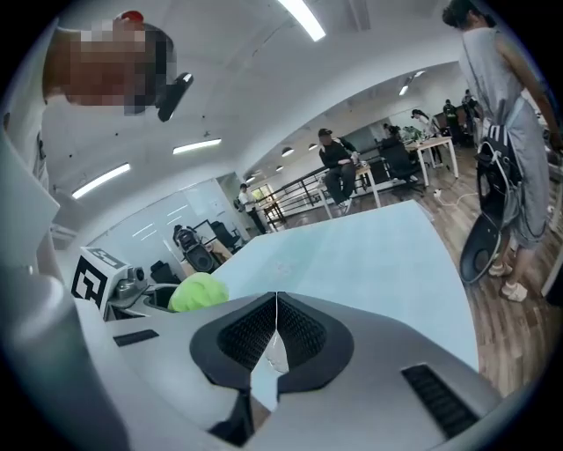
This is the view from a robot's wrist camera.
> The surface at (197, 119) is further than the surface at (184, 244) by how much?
0.54 meters
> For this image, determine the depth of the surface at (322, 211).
3.18 meters
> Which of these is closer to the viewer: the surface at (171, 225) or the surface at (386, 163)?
the surface at (386, 163)
